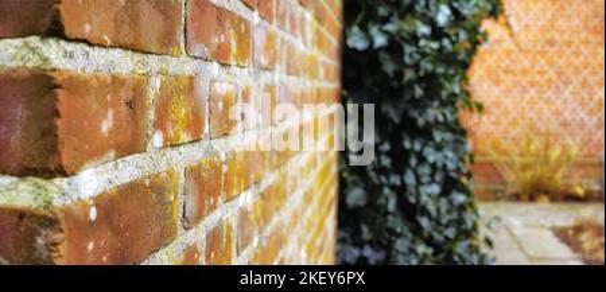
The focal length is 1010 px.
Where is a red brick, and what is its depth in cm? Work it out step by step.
Location: (202, 190)
Opposite edges: (191, 226), (213, 156)
Span in the image = √((213 - 191)² + (226 - 156)²) = 73 px
Physical span ≈ 7.2 cm
Distance from the camera = focal length · physical span / span in the image = 1010 · 7.2 / 73 = 99.6 cm
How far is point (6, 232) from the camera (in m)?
0.725
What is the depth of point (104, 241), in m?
0.783
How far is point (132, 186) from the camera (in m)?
0.822
